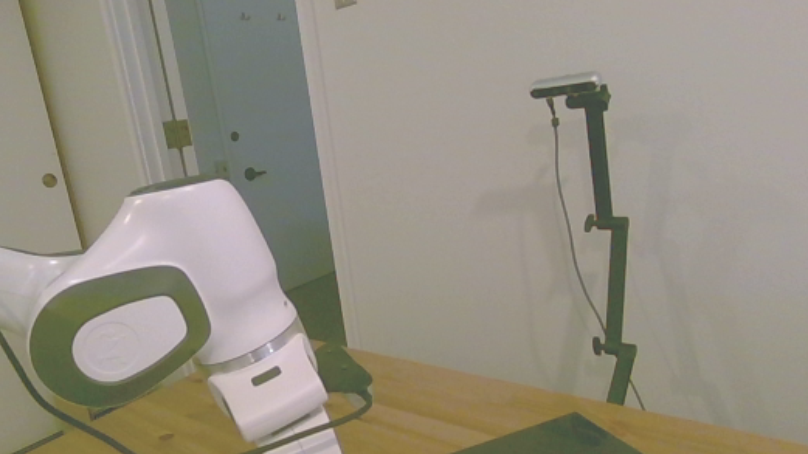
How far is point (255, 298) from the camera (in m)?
0.436
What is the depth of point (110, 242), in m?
0.401
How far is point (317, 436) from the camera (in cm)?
41.1
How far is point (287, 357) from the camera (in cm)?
44.1
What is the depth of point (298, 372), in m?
0.425
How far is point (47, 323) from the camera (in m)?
0.371
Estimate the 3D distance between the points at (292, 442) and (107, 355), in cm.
13.1
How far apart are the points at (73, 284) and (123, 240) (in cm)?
4.1
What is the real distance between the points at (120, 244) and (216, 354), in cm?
10.1
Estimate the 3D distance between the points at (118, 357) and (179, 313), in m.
0.045
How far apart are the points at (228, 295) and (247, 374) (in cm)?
5.9
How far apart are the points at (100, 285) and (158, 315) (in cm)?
4.0
